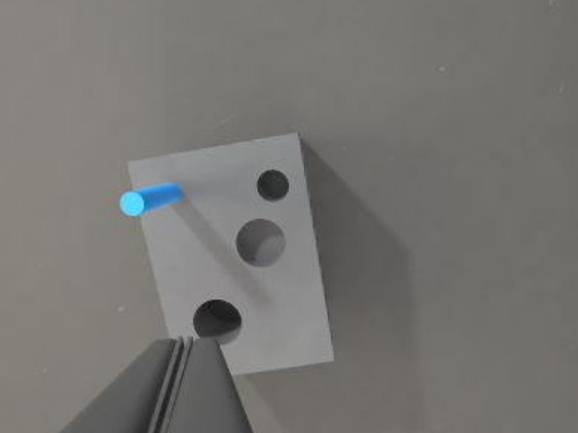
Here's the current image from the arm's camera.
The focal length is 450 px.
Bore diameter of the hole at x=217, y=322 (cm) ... 2.4 cm
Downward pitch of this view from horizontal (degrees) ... 82 degrees
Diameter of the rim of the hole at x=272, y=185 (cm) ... 1.4 cm
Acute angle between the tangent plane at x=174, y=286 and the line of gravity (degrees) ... 90 degrees
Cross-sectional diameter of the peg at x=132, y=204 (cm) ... 0.8 cm
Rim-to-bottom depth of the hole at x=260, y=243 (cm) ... 0.9 cm
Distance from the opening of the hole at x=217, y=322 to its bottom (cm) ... 3.1 cm
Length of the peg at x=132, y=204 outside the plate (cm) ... 4.6 cm
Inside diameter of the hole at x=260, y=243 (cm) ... 2.3 cm
